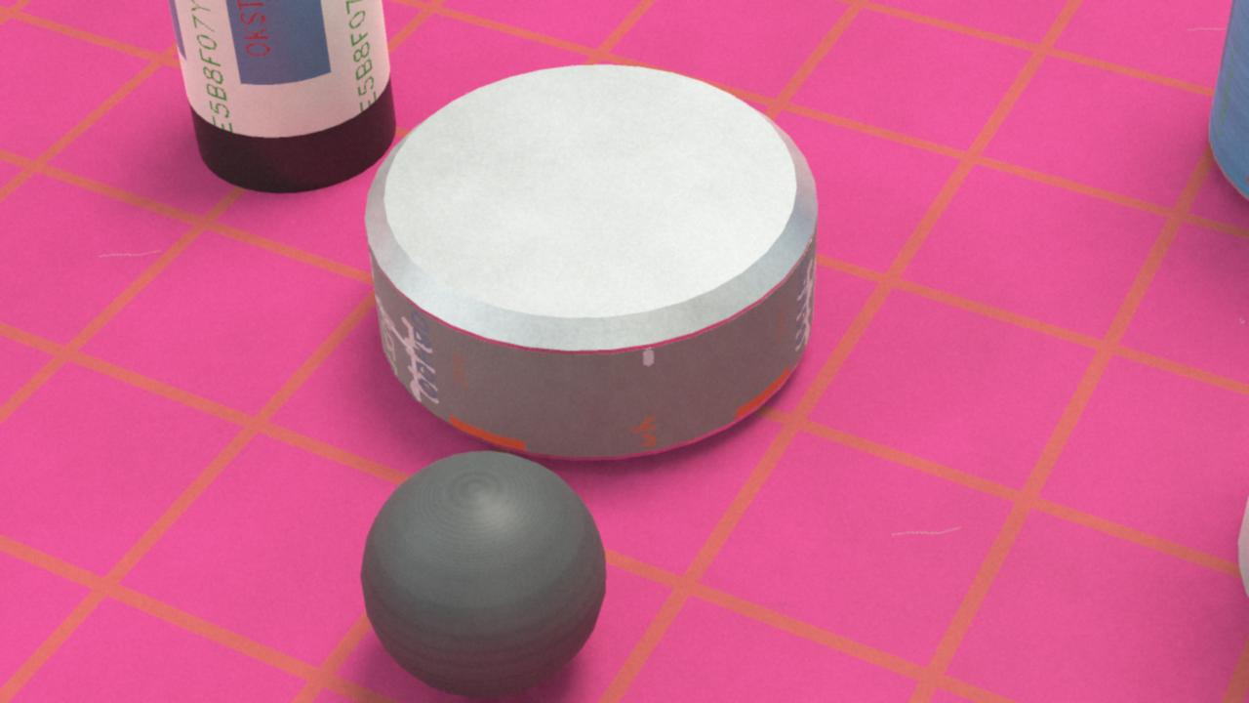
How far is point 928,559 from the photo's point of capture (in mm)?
371

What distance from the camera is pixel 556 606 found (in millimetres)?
329

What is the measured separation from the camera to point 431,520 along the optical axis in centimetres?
32.9

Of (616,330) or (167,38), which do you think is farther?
(167,38)

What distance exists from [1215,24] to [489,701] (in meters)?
0.25

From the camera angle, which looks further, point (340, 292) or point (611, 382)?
point (340, 292)

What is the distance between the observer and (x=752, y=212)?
388 mm

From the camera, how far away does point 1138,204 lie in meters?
0.44

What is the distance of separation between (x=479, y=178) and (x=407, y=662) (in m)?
0.10

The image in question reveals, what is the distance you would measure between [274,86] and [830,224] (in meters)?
0.12

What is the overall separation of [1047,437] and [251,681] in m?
0.15

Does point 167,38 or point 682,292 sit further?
point 167,38

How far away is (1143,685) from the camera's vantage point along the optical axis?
349 mm

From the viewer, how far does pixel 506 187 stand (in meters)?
0.40

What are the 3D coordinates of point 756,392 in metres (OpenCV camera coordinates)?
(0.024, 0.007, 0.391)

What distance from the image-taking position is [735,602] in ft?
1.20

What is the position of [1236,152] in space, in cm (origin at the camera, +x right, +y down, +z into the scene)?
(12.6, -4.1, 43.5)

